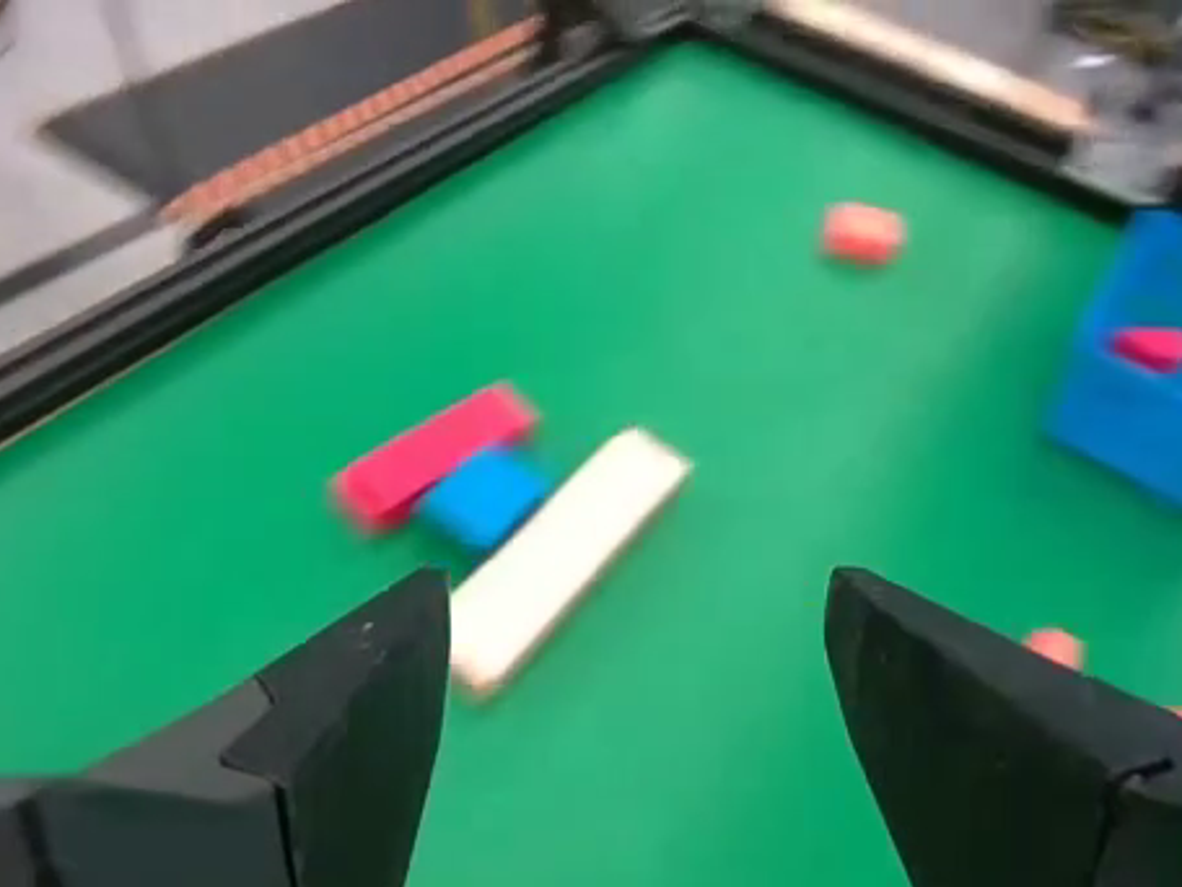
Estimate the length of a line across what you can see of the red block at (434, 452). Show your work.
Real size ~ 8.2 cm
Opposite edges: (348, 512), (519, 395)
Size in the image = sqrt((519 - 348)**2 + (512 - 395)**2) = 207 px
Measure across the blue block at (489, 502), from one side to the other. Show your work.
Real size ~ 3.0 cm
Opposite edges: (456, 469), (515, 528)
Size in the image = sqrt((515 - 456)**2 + (528 - 469)**2) = 83 px
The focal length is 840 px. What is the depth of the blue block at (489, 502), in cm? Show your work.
Distance = focal length * real size / size in the image = 840 * 3.0 / 83 = 30.4 cm
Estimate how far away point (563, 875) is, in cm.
23.9
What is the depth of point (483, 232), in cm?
42.6
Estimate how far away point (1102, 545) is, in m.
0.349
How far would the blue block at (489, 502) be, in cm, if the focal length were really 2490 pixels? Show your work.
Distance = focal length * real size / size in the image = 2490 * 3.0 / 83 = 90.0 cm
